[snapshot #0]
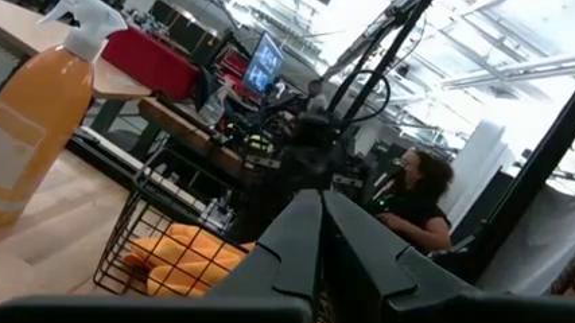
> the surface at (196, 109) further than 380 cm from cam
No
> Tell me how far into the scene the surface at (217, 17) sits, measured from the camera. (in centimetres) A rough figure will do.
499
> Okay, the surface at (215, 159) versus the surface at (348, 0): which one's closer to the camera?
surface at (215, 159)
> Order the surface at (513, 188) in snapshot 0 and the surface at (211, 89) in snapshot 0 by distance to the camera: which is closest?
surface at (513, 188) in snapshot 0
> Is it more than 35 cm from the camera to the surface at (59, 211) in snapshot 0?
Yes
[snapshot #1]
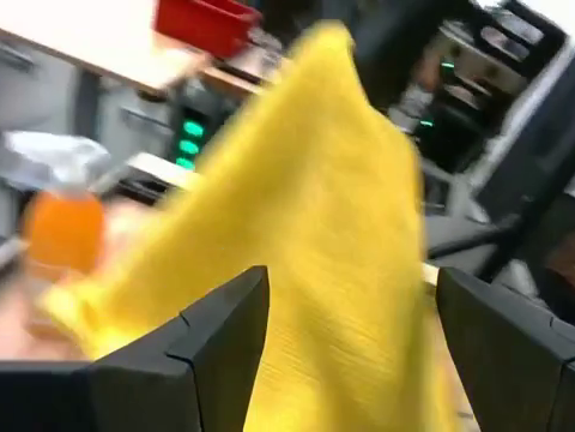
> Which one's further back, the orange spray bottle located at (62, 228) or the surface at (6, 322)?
surface at (6, 322)
